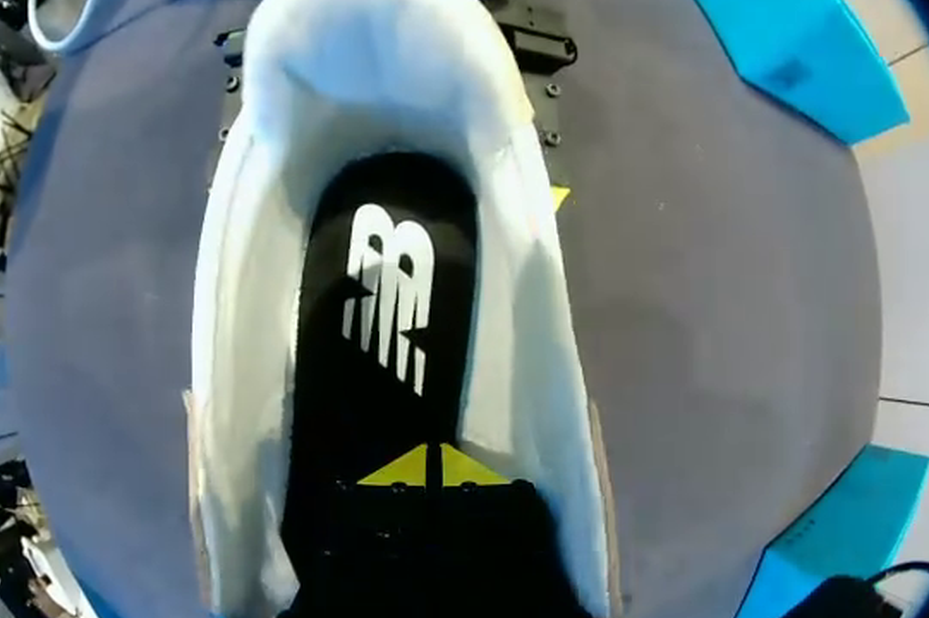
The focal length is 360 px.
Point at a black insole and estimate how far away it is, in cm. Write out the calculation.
Pixel: (390, 253)
Endpoints: (297, 359), (464, 375)
Apparent size = √((464 − 297)² + (375 − 359)²) = 168 px
True size ≈ 5.5 cm
Depth = focal length × true size / apparent size = 360 × 5.5 / 168 = 11.8 cm
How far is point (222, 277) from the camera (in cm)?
7.0
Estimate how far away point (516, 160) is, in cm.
6.6
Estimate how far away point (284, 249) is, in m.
0.09
